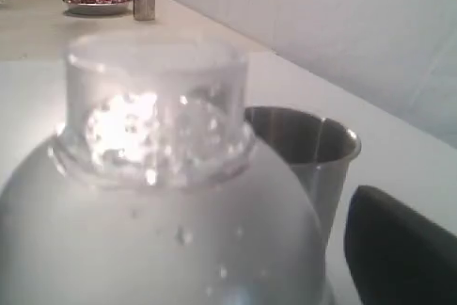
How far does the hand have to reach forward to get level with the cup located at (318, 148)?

17.6 centimeters

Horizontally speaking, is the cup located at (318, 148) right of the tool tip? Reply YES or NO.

YES

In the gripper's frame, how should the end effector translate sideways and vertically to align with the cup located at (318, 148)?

right by 10.4 centimeters / down by 6.0 centimeters

